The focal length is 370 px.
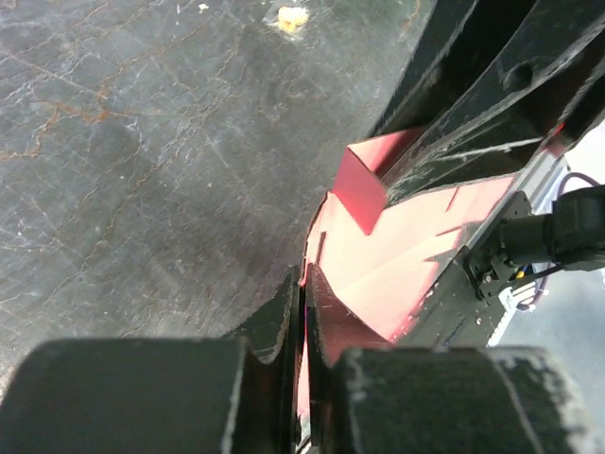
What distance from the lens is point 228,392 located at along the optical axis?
3.2 cm

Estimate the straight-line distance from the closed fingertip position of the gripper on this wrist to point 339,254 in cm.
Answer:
4.8

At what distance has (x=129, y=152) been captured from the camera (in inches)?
10.30

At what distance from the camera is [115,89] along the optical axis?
263mm

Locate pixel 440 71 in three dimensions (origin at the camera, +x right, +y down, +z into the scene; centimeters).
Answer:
(5.1, -6.0, 14.1)

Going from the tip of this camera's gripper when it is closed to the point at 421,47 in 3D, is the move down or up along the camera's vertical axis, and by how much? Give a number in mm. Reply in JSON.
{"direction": "up", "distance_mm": 90}

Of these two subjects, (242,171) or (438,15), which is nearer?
(438,15)

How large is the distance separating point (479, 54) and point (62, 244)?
0.25 metres

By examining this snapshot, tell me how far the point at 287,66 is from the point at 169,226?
19.3 centimetres

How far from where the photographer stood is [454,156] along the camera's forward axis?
0.514ft

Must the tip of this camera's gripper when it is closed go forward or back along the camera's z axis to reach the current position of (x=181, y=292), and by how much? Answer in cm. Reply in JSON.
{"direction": "forward", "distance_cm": 11.8}

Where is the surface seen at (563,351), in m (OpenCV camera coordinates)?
(0.398, 0.193, 0.571)

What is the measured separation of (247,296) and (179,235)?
0.07m

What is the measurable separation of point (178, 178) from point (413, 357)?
0.893 feet

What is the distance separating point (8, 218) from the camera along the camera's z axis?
21.8cm

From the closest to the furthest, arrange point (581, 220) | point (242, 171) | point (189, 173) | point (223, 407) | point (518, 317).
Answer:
point (223, 407), point (189, 173), point (242, 171), point (581, 220), point (518, 317)

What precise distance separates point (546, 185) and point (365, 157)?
617 millimetres

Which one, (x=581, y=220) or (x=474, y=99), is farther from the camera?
(x=581, y=220)

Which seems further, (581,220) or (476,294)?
(476,294)

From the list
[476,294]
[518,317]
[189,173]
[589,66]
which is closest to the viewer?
[589,66]

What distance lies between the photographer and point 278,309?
0.326ft

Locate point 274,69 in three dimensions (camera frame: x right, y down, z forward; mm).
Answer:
(-32, -147, 344)

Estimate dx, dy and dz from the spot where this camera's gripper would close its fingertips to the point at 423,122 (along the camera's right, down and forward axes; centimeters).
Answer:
(5.1, -6.4, 0.6)

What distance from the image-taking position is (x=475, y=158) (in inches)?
6.70

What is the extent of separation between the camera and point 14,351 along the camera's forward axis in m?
0.21

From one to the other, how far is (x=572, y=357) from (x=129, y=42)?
0.72 m

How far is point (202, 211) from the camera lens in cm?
28.5
